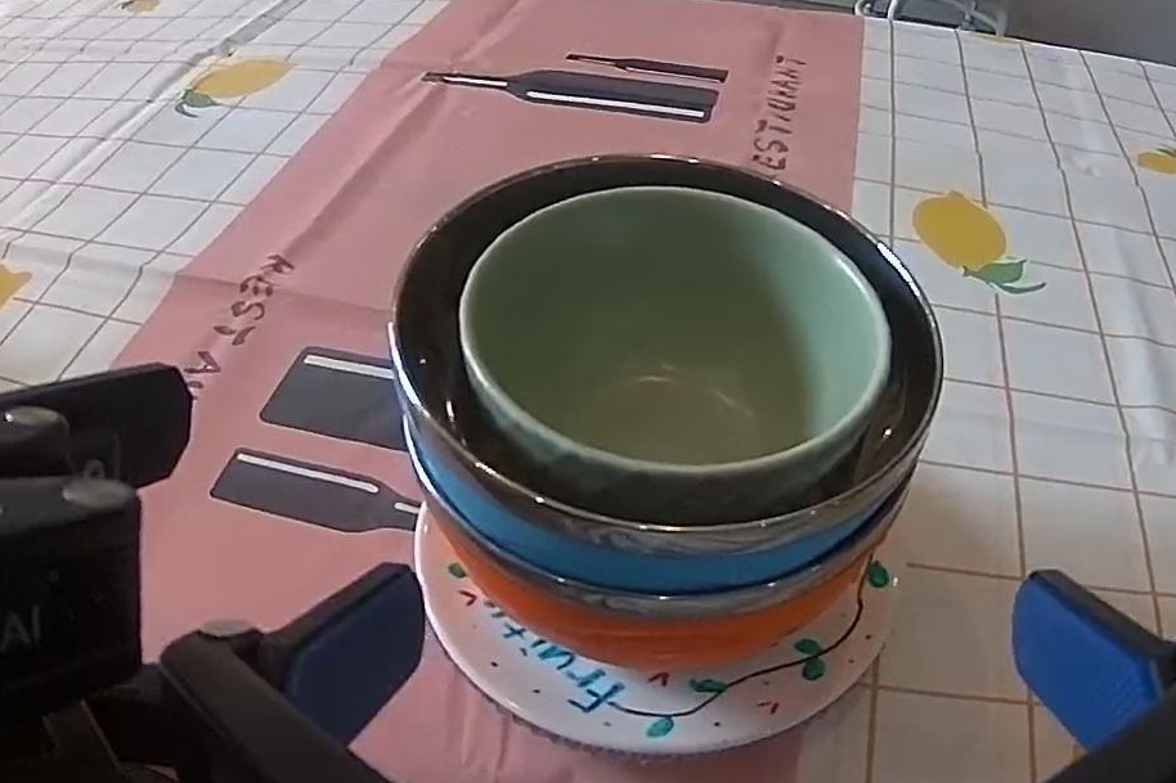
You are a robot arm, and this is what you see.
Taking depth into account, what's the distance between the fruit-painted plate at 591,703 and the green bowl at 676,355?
Around 97mm.

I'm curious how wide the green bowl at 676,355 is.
Around 95mm.

